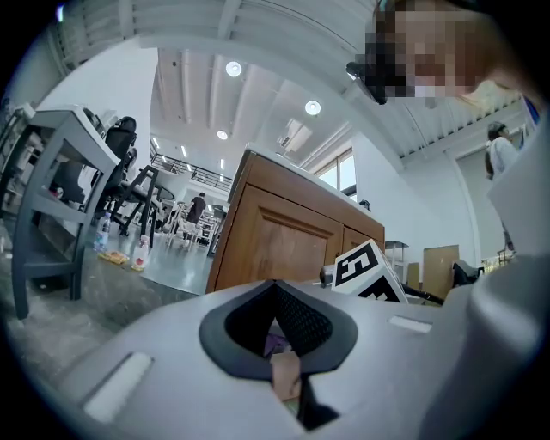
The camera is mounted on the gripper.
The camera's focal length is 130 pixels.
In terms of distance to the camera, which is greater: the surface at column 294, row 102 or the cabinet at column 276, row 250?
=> surface at column 294, row 102
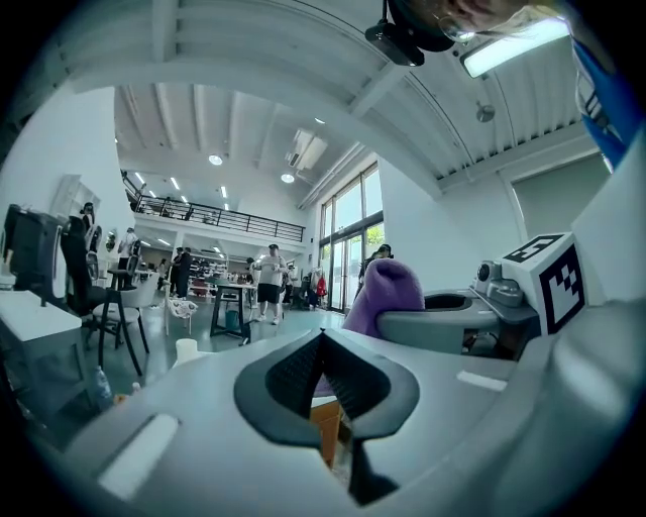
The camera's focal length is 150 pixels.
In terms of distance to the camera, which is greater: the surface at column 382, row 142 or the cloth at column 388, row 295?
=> surface at column 382, row 142
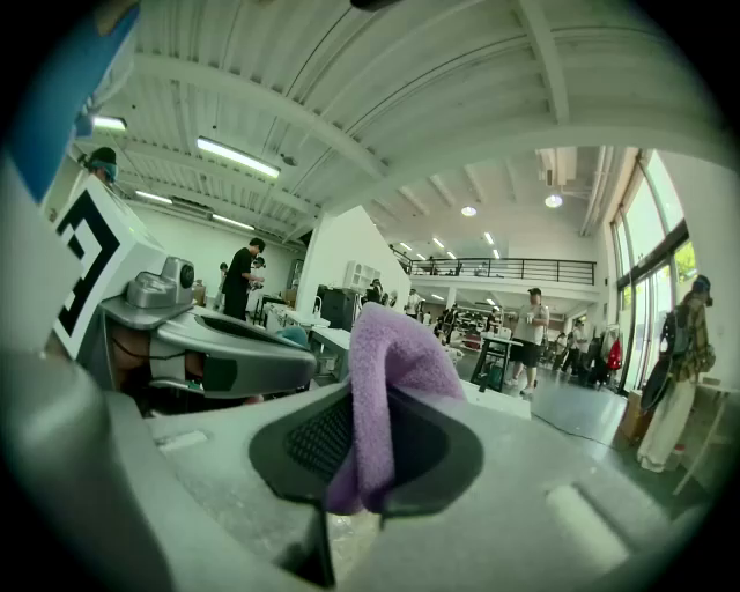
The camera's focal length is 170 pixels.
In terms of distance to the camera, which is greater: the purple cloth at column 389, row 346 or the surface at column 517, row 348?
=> surface at column 517, row 348
